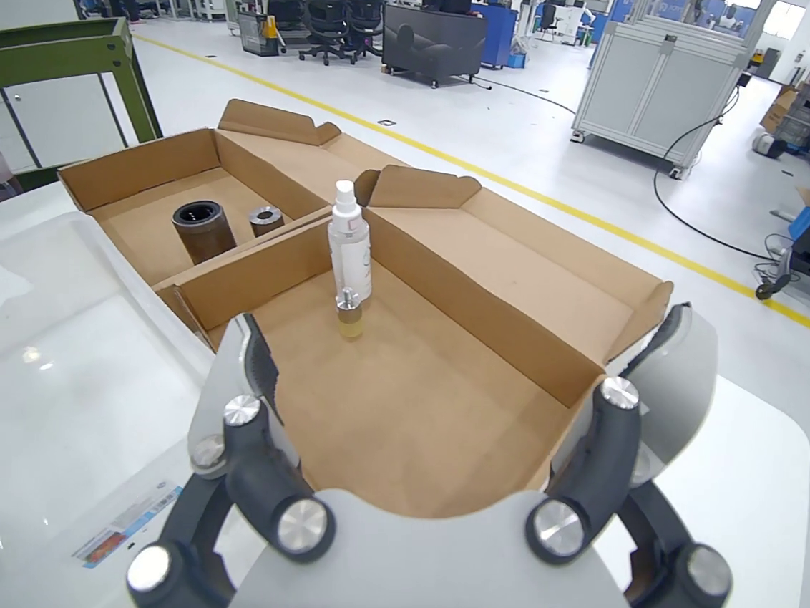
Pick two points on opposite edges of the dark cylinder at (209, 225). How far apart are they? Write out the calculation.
Real size ≈ 5.2 cm
Endpoints: (180, 239), (226, 218)
Size in the image = √((226 − 180)² + (239 − 218)²) = 51 px
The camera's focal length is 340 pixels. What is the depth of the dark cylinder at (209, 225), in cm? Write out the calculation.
Distance = focal length × real size ÷ size in the image = 340 × 5.2 ÷ 51 = 34.7 cm
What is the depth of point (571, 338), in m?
0.313
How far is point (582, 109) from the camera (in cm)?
266.2
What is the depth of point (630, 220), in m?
1.878
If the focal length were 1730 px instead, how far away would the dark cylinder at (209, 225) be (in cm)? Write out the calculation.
Distance = focal length × real size ÷ size in the image = 1730 × 5.2 ÷ 51 = 176.4 cm
